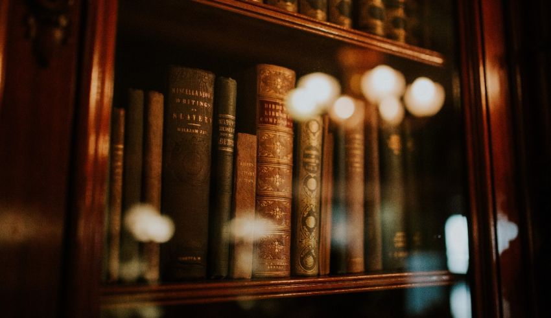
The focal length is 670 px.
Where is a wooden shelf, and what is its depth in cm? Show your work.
Pixel: (264, 289)
Edge pixels: (101, 299), (456, 278)
Apparent span = √((456 - 101)² + (299 - 278)²) = 356 px
Actual span ≈ 34.4 cm
Depth = focal length × actual span / apparent span = 670 × 34.4 / 356 = 64.7 cm
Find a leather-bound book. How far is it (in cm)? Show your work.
Pixel: (186, 171)
Edge pixels: (184, 278), (188, 68)
Apparent span = √((188 - 184)² + (278 - 68)²) = 210 px
Actual span ≈ 20.5 cm
Depth = focal length × actual span / apparent span = 670 × 20.5 / 210 = 65.4 cm
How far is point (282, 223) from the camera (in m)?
0.704
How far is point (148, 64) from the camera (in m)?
0.658
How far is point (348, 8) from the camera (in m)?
0.773
